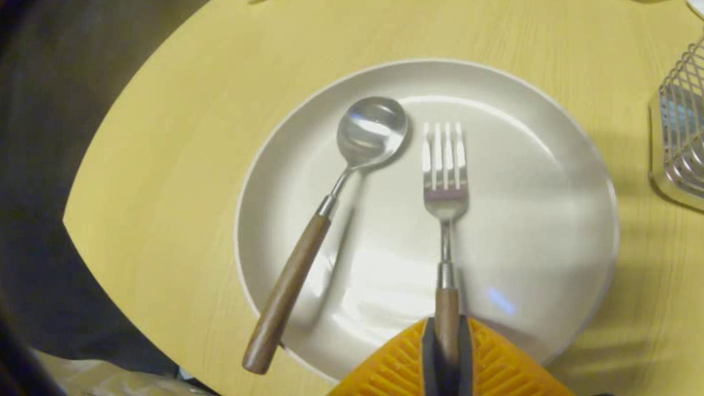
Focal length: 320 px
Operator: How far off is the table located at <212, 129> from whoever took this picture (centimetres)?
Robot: About 28.8 cm.
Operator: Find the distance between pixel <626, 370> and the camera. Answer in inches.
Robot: It's about 4.2 in away.
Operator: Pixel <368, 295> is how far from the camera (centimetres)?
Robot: The depth is 17.8 cm.
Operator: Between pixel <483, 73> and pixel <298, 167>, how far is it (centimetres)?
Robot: Around 14.0 cm.
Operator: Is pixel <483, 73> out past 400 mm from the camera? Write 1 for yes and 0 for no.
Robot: 0
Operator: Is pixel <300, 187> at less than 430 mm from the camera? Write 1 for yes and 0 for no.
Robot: 1
